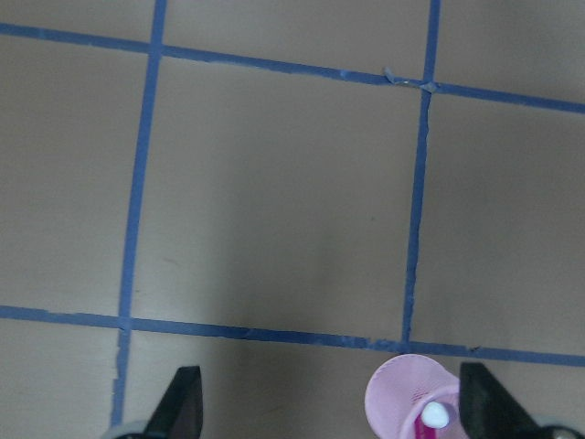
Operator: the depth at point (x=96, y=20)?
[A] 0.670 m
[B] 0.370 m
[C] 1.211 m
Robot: B
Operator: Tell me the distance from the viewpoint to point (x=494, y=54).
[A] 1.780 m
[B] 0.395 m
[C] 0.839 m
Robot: B
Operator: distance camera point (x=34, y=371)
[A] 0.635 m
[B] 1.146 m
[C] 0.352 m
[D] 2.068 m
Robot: C
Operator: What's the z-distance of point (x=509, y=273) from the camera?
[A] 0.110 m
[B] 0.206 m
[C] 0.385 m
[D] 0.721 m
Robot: C
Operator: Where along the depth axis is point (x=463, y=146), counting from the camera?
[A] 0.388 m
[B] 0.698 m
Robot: A
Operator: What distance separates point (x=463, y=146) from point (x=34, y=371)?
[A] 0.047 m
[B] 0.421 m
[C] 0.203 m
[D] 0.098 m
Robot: B
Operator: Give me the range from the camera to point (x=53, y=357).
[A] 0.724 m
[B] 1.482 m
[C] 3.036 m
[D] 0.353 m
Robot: D
